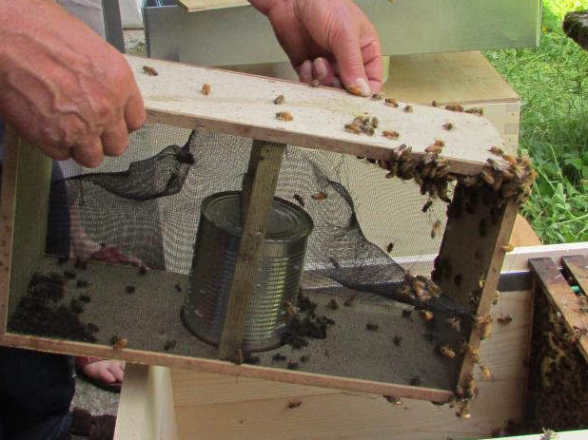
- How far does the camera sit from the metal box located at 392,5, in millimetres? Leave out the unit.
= 1560
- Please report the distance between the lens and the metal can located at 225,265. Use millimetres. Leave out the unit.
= 1095
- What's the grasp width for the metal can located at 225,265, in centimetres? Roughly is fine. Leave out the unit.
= 10
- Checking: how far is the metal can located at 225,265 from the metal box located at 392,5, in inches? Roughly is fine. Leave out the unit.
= 23
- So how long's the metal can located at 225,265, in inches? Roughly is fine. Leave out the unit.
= 5
